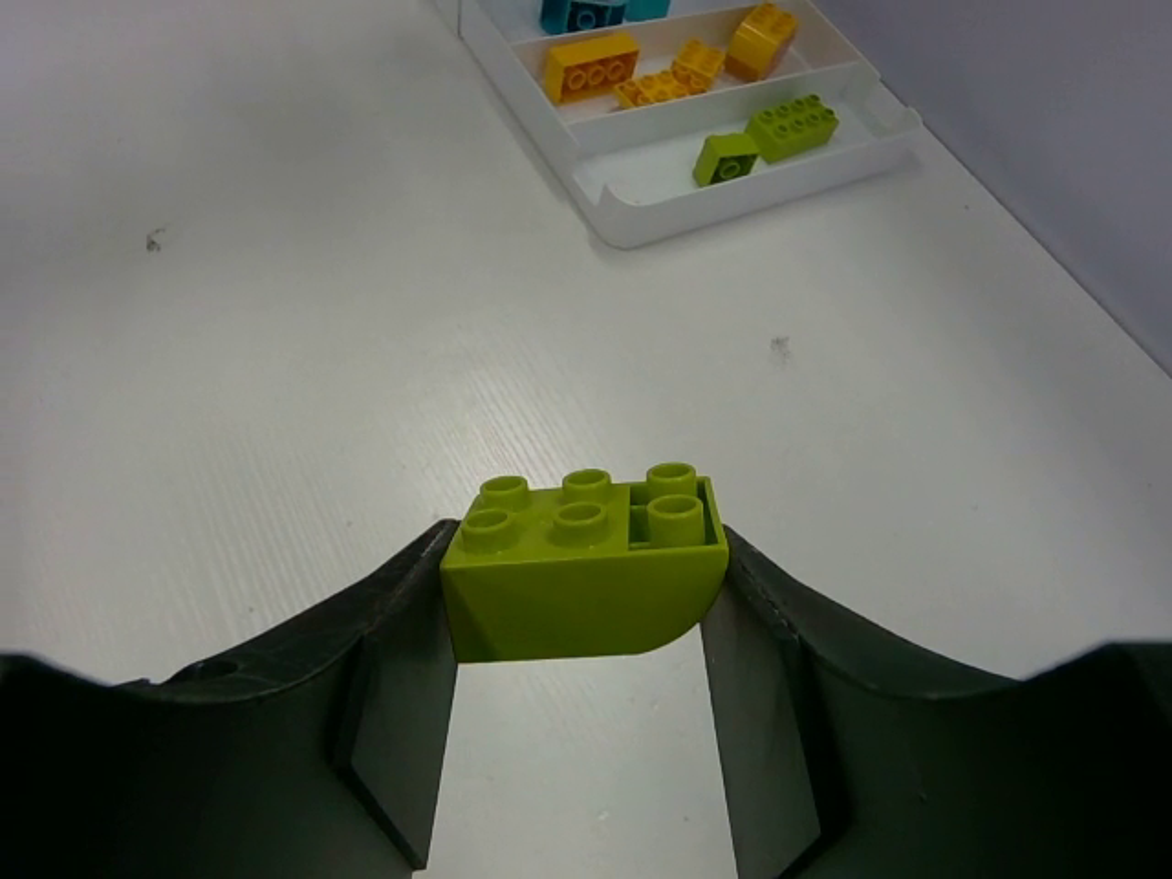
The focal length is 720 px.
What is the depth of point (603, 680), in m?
0.32
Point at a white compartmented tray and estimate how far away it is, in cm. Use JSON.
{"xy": [625, 163], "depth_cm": 47.9}
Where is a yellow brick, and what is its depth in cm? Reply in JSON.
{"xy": [583, 68], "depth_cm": 48.3}
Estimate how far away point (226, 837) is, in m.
0.06
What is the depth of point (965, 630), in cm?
36.2
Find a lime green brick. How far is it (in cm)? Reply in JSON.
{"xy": [596, 566], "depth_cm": 11.6}
